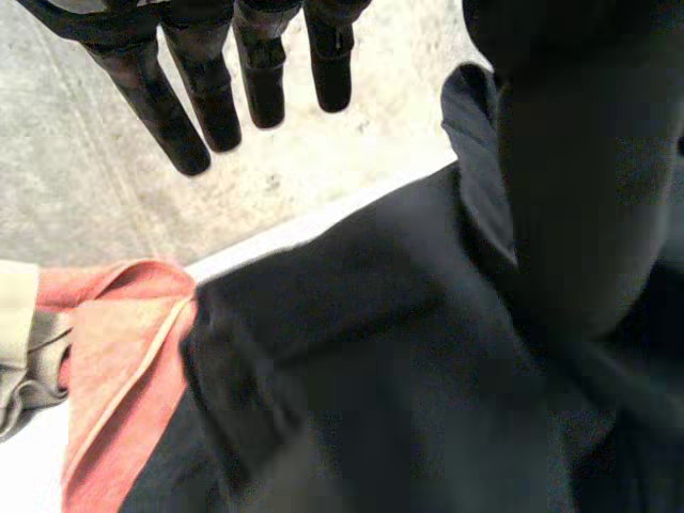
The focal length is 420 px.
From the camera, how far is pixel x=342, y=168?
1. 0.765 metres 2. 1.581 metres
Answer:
1.
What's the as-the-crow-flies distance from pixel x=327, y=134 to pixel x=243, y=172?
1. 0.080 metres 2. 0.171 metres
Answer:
2.
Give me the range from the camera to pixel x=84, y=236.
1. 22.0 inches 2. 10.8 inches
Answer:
1.
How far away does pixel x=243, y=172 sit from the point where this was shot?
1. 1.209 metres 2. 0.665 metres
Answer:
2.
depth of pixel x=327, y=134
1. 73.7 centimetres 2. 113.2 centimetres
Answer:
1.
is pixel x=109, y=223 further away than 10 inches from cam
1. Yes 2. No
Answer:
1.
